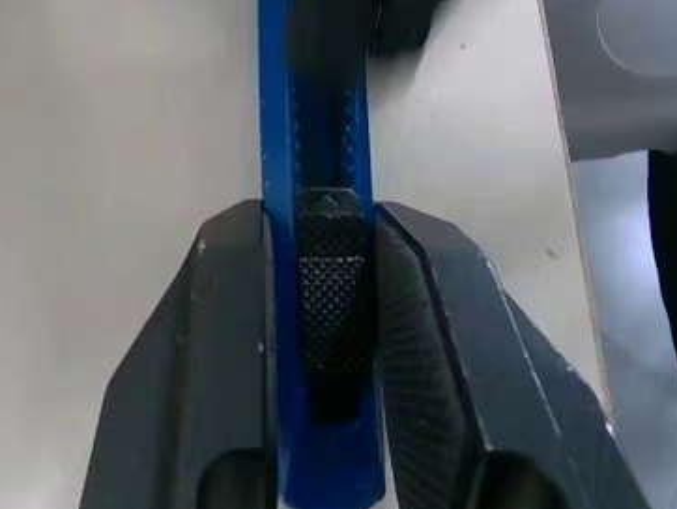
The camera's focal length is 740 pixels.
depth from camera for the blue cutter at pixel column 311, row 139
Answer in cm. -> Around 9.8 centimeters.
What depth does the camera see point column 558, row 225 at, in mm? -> The depth is 122 millimeters.
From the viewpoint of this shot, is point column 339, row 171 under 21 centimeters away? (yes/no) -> yes
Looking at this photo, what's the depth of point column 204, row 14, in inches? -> 4.7 inches.
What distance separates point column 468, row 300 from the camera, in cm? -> Roughly 7.2 centimeters from the viewpoint.
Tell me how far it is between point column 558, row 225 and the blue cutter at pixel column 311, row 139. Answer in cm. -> Best guess: 4.7 centimeters.
